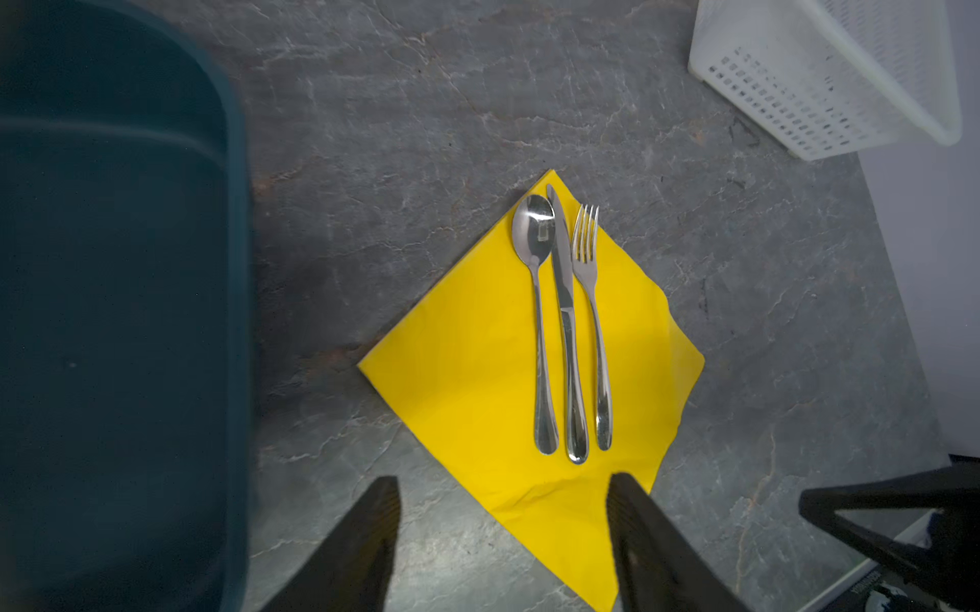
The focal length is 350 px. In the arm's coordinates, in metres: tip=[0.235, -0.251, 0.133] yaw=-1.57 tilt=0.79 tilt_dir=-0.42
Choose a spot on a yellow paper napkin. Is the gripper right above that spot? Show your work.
Yellow paper napkin: at (450, 371)
Spot straight below the gripper: (414, 442)
Error right in the picture ≈ 0.019 m
Error up in the picture ≈ 0.039 m
Picture right, in the arm's axes = (cos(yaw), sin(yaw)) = (cos(-1.57), sin(-1.57)) = (0.001, -1.000)
Picture up, in the arm's axes = (-sin(yaw), cos(yaw)) = (1.000, 0.001)
Move = error right * picture right + error up * picture up = 0.019 * (0.001, -1.000) + 0.039 * (1.000, 0.001) = (0.039, -0.019) m
Target = tip + move = (0.235, -0.251) + (0.039, -0.019) = (0.274, -0.270) m
Length of the move = sqrt(0.039^2 + (-0.019)^2) = 0.043 m
Lined up (within 0.02 m)? 0.043 >= 0.02, so no
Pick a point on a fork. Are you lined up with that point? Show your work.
Fork: at (587, 222)
Spot straight below the gripper: (414, 442)
Error right in the picture ≈ 0.125 m
Error up in the picture ≈ 0.148 m
Picture right, in the arm's axes = (cos(yaw), sin(yaw)) = (cos(-1.57), sin(-1.57)) = (0.001, -1.000)
Picture up, in the arm's axes = (-sin(yaw), cos(yaw)) = (1.000, 0.001)
Move = error right * picture right + error up * picture up = 0.125 * (0.001, -1.000) + 0.148 * (1.000, 0.001) = (0.148, -0.125) m
Target = tip + move = (0.235, -0.251) + (0.148, -0.125) = (0.383, -0.376) m
Length of the move = sqrt(0.148^2 + (-0.125)^2) = 0.194 m
Lined up (within 0.02 m)? 0.194 >= 0.02, so no
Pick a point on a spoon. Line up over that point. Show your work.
Spoon: at (532, 228)
Spot straight below the gripper: (414, 442)
Error right in the picture ≈ 0.076 m
Error up in the picture ≈ 0.134 m
Picture right, in the arm's axes = (cos(yaw), sin(yaw)) = (cos(-1.57), sin(-1.57)) = (0.001, -1.000)
Picture up, in the arm's axes = (-sin(yaw), cos(yaw)) = (1.000, 0.001)
Move = error right * picture right + error up * picture up = 0.076 * (0.001, -1.000) + 0.134 * (1.000, 0.001) = (0.134, -0.076) m
Target = tip + move = (0.235, -0.251) + (0.134, -0.076) = (0.369, -0.327) m
Length of the move = sqrt(0.134^2 + (-0.076)^2) = 0.154 m
Lined up before moving (within 0.02 m)? 0.154 >= 0.02, so no
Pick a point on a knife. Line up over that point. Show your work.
Knife: at (577, 430)
Spot straight below the gripper: (414, 442)
Error right in the picture ≈ 0.108 m
Error up in the picture ≈ 0.003 m
Picture right, in the arm's axes = (cos(yaw), sin(yaw)) = (cos(-1.57), sin(-1.57)) = (0.001, -1.000)
Picture up, in the arm's axes = (-sin(yaw), cos(yaw)) = (1.000, 0.001)
Move = error right * picture right + error up * picture up = 0.108 * (0.001, -1.000) + 0.003 * (1.000, 0.001) = (0.003, -0.108) m
Target = tip + move = (0.235, -0.251) + (0.003, -0.108) = (0.238, -0.359) m
Length of the move = sqrt(0.003^2 + (-0.108)^2) = 0.108 m
Lined up before moving (within 0.02 m)? 0.108 >= 0.02, so no
